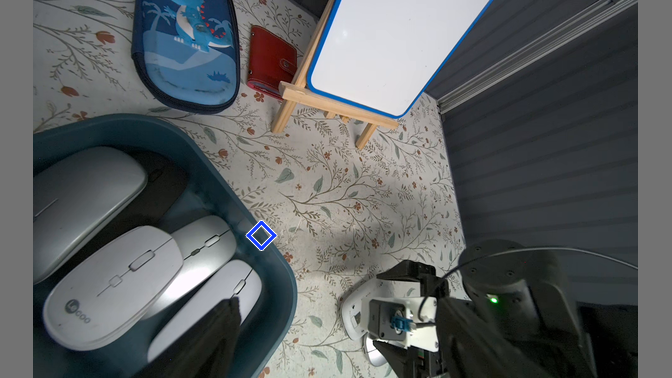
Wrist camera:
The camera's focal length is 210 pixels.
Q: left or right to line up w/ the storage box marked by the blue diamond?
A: The storage box marked by the blue diamond? left.
